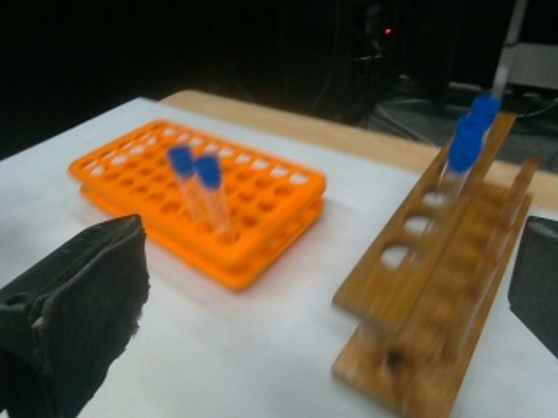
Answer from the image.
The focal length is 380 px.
Operator: how far is point column 412, row 33 from point column 105, row 281 in real life
Round it.
Robot: 2.13 m
Operator: How far apart are point column 539, row 185 and point column 232, row 39 in real space, point to point? Round it.
Robot: 1.43 m
Operator: Depth estimate for point column 539, row 185, please. Round it.
Robot: 0.39 m
Operator: Nearer to camera: point column 471, row 152, or point column 75, row 246?
Robot: Point column 75, row 246
Operator: What's the distance between point column 471, row 152 and point column 457, row 117? Round it.
Robot: 1.80 m
